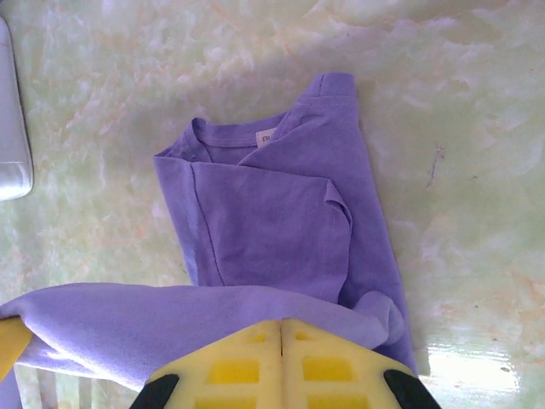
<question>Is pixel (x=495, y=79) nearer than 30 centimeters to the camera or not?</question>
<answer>yep</answer>
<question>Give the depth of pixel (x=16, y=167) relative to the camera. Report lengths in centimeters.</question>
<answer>44.6 centimeters</answer>
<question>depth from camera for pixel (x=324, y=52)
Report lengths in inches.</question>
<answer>9.2 inches</answer>
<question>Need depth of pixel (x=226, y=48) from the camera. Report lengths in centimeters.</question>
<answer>27.4 centimeters</answer>
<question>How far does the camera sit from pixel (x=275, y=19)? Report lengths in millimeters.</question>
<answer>248 millimeters</answer>
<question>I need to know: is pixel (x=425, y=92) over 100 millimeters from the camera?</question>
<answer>yep</answer>
